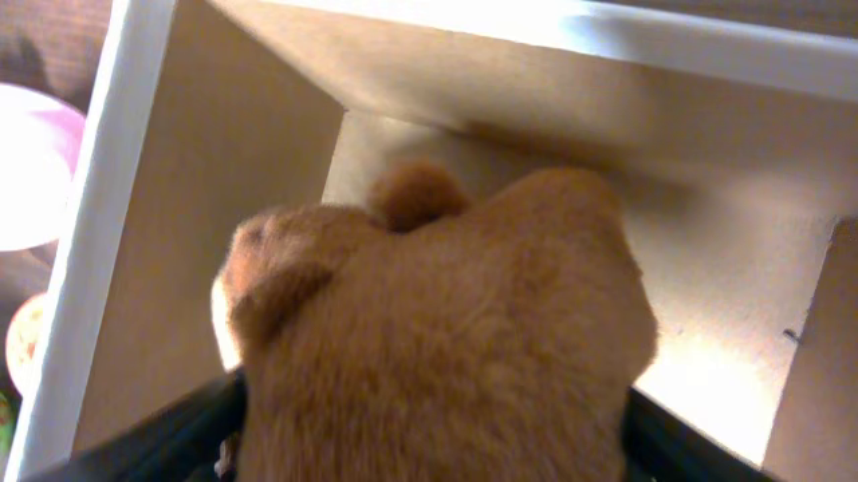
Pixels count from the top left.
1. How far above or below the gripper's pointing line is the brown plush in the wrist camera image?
Looks like 2.9 centimeters up.
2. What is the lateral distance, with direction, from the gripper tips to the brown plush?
Should be 0.3 centimeters to the right.
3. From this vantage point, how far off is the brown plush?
I'd estimate 7.1 centimeters.
